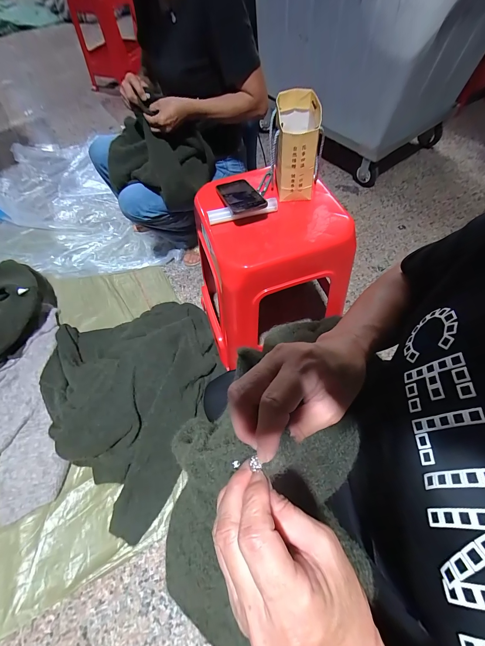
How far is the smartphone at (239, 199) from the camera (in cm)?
63.2
